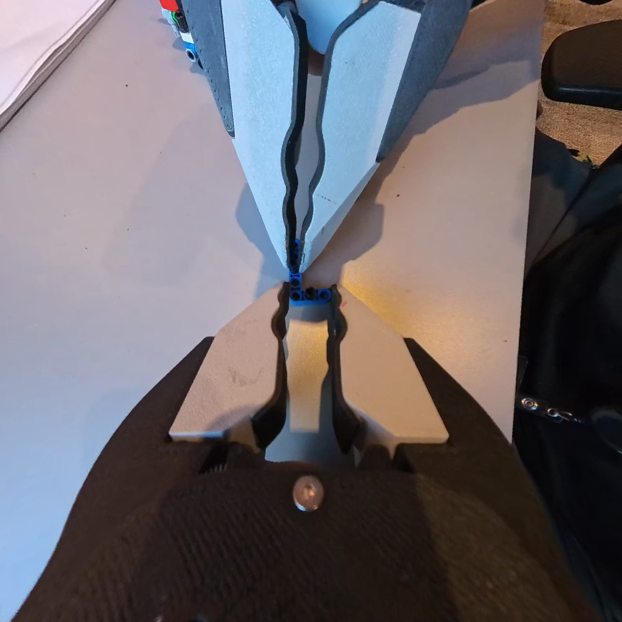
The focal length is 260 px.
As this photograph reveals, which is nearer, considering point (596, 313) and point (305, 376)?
point (305, 376)

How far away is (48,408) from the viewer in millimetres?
140

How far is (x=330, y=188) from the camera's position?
11.2cm

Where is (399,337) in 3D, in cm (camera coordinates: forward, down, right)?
(9.4, 0.9, 3.2)

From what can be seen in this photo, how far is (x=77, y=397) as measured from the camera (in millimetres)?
141

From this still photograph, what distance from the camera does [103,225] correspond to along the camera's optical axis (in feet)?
0.544

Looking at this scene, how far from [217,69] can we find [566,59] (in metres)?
0.332

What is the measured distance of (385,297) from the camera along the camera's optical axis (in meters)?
0.155

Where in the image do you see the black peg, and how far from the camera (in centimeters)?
(310, 292), 14.8 centimeters

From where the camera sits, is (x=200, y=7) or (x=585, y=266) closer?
(x=200, y=7)

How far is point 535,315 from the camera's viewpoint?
0.722 feet

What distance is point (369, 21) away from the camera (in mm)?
81

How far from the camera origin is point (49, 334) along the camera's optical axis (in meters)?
0.149

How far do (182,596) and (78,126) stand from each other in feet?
0.881

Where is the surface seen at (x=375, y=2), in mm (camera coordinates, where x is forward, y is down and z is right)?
(79, -94, 20)

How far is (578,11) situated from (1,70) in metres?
2.048

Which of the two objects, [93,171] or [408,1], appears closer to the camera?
[408,1]

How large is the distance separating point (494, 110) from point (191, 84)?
221 millimetres
